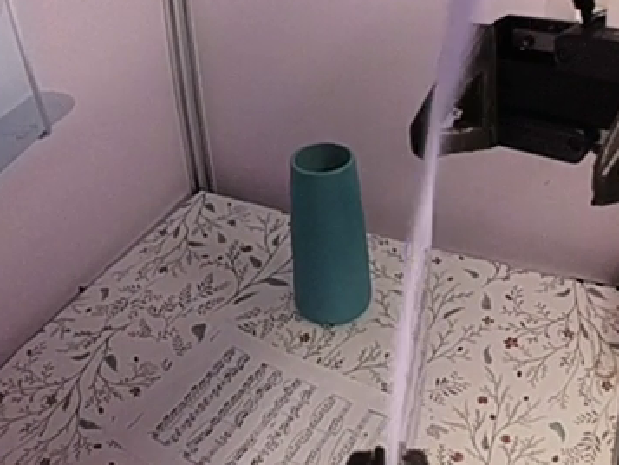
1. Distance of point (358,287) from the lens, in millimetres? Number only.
714
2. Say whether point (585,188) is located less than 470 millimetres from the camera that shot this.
No.
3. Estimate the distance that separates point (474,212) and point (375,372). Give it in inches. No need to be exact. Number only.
12
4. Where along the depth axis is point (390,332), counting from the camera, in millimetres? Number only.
715
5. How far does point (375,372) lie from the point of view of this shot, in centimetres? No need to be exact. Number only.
67
